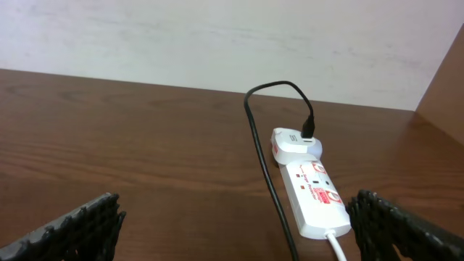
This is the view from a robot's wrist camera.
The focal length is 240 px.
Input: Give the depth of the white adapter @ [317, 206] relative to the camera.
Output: 27.5 centimeters.
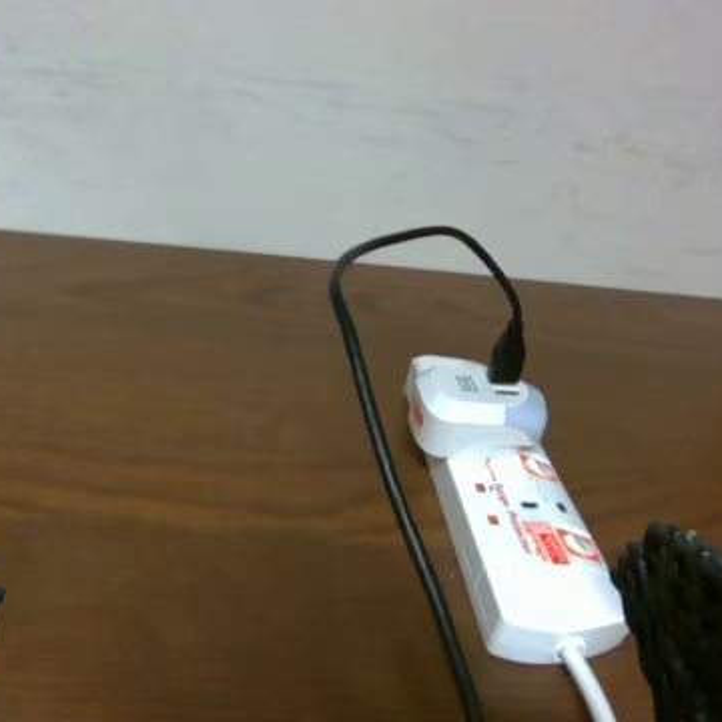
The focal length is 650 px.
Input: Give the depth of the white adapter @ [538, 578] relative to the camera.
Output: 27.3 centimeters.
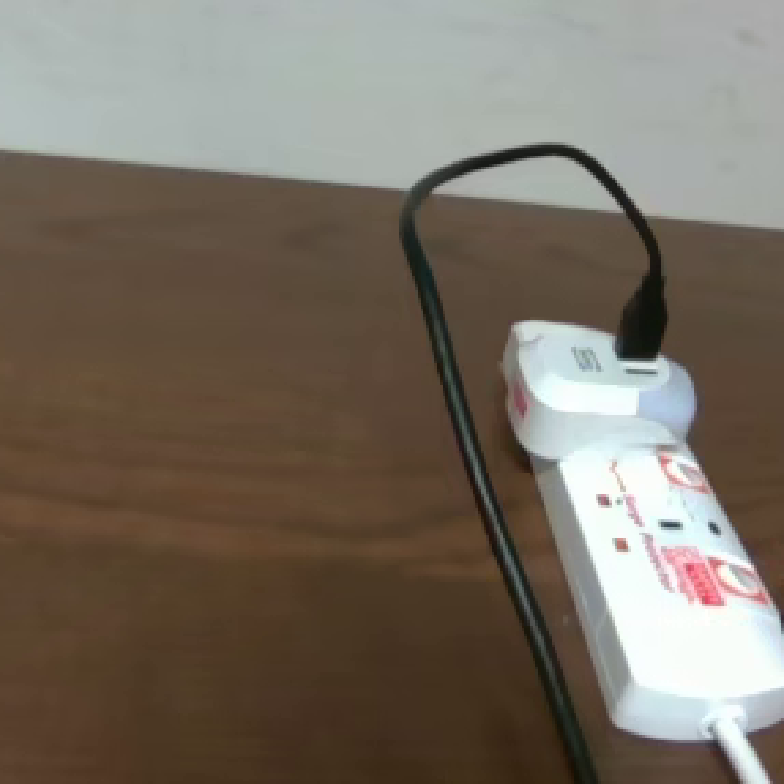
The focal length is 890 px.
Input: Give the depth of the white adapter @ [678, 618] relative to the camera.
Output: 27.5 centimeters.
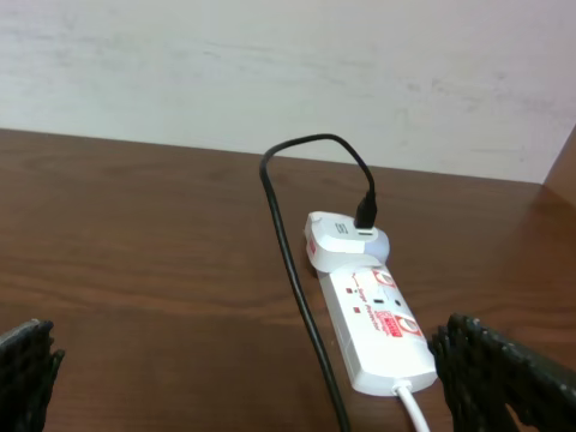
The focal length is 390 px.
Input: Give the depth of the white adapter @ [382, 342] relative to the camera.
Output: 27.5 centimeters.
